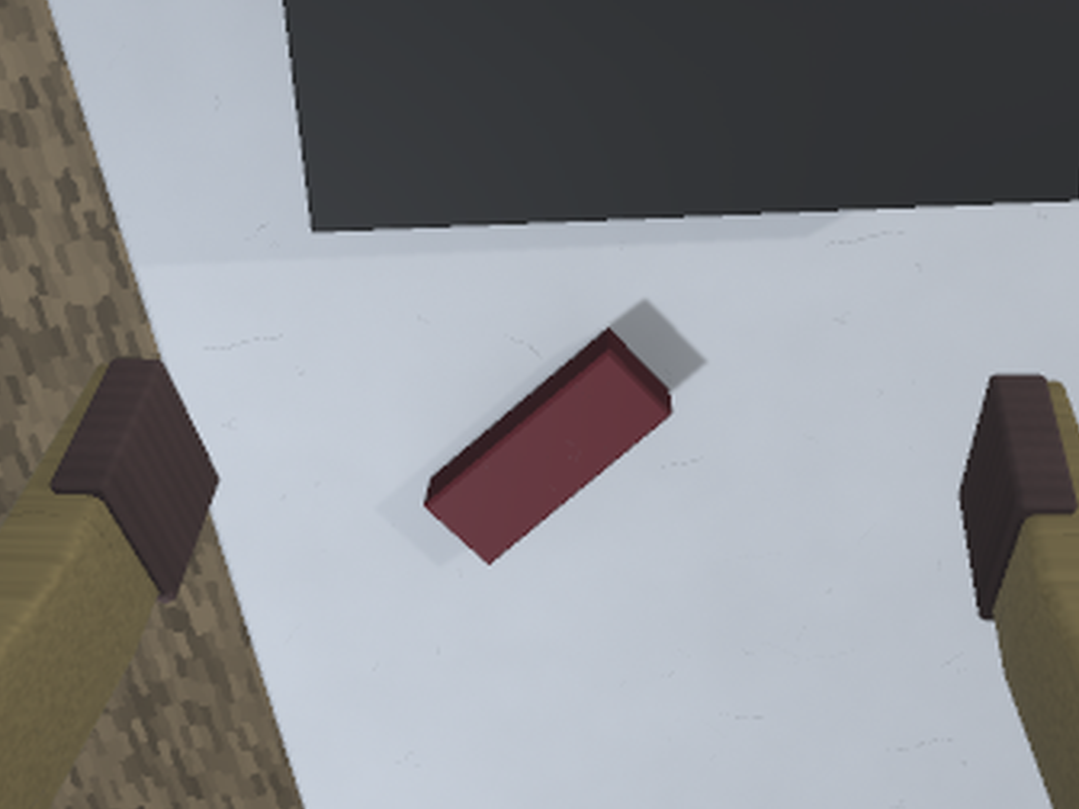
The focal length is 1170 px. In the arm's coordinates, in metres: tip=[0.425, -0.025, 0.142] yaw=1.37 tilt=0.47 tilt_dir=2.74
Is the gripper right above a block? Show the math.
Block: pixel (547, 447)
Spot straight below the gripper: (584, 175)
Gap right in the image ~ -0.011 m
Gap up in the image ~ -0.089 m
Image right, in the arm's axes = (cos(yaw), sin(yaw)) = (cos(1.37), sin(1.37)) = (0.199, 0.980)
Image up, in the arm's axes = (-sin(yaw), cos(yaw)) = (-0.980, 0.199)
Move = gap right * image right + gap up * image up = -0.011 * (0.199, 0.980) + (-0.089) * (-0.980, 0.199) = (0.085, -0.028) m
Goal = tip + move = (0.425, -0.025) + (0.085, -0.028) = (0.510, -0.053) m
Distance to move = sqrt(0.085**2 + (-0.028)**2) = 0.089 m
Lined up (within 0.02 m)? 0.089 >= 0.02, so no
